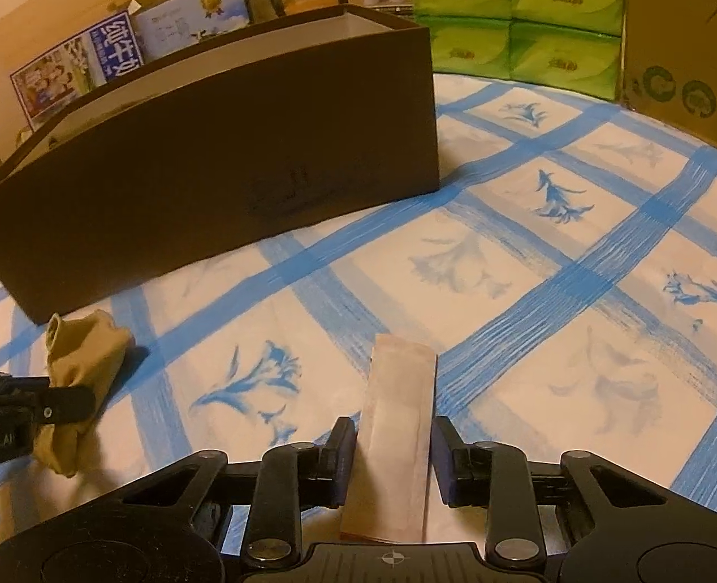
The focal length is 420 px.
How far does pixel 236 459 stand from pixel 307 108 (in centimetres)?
19.0

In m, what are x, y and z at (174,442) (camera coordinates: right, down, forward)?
(-0.091, 0.071, 0.181)

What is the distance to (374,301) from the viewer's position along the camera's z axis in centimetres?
22.2

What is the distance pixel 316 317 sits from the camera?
221mm

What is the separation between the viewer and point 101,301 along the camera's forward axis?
27.6cm

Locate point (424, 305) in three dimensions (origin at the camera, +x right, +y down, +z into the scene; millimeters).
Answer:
(34, 7, 214)

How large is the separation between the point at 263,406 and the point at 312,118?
0.162 metres

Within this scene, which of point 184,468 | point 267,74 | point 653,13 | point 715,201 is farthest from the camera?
point 653,13

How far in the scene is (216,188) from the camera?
0.815ft

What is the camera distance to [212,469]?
0.084 m

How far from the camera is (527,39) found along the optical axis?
404 millimetres

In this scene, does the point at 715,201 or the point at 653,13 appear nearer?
the point at 715,201

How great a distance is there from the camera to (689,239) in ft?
0.692

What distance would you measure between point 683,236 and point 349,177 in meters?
0.225

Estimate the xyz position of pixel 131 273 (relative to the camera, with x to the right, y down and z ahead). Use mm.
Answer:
(-162, -16, 271)

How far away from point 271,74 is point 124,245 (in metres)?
0.147

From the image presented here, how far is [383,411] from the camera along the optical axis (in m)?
0.141

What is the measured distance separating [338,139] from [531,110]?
0.238 m

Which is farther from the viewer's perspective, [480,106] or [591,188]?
[480,106]

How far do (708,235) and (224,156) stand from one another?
317 mm

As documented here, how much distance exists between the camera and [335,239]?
0.876ft

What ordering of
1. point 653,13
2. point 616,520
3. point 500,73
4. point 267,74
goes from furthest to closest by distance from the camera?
point 500,73 > point 653,13 > point 267,74 > point 616,520

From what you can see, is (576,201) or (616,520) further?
(576,201)
